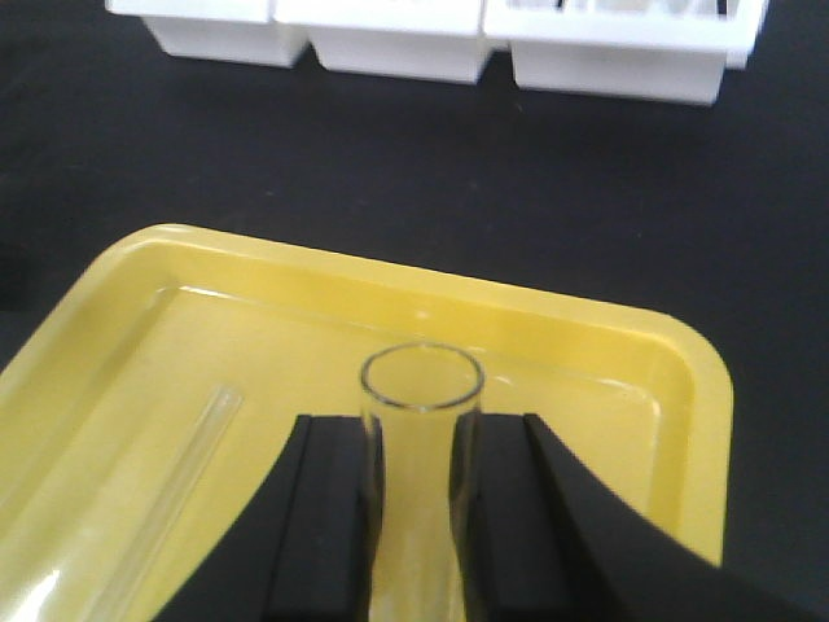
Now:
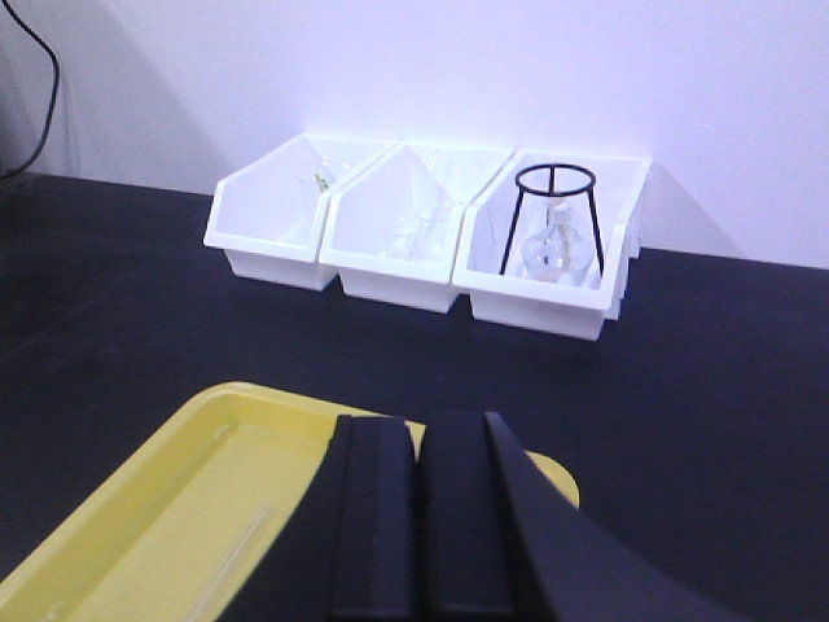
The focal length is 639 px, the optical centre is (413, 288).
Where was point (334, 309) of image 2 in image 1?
[310, 93]
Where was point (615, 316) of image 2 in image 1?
[743, 62]
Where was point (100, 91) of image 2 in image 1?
out of view
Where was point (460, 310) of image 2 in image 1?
[496, 76]
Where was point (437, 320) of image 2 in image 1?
[462, 96]
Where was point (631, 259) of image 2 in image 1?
out of view
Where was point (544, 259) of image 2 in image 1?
out of view
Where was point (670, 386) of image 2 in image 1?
out of view
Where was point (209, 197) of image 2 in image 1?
out of view
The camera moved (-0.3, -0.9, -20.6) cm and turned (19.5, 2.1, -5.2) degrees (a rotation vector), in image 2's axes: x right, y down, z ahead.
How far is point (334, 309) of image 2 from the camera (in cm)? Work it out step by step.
Same point in image 1: (310, 93)
Lens distortion: small
With the camera's turn undone = (310, 93) rotated by (-19.5, -2.1, 5.2) degrees = (299, 306)
Shift in x = 299 - 334 = -35 px
Pixels from centre = 299 - 413 = -114 px
Depth = (focal length * move right - pixels from centre * move ahead) / shift = (639 * (-0.3) - (-114) * (-20.6)) / (-35) = (-191.7 - 2348.4) / (-35) = -2540.1 / (-35) = 72.6 cm
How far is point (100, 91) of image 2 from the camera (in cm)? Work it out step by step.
Same point in image 1: out of view, so can't triangulate
Depth by eye ≈ 104.2 cm
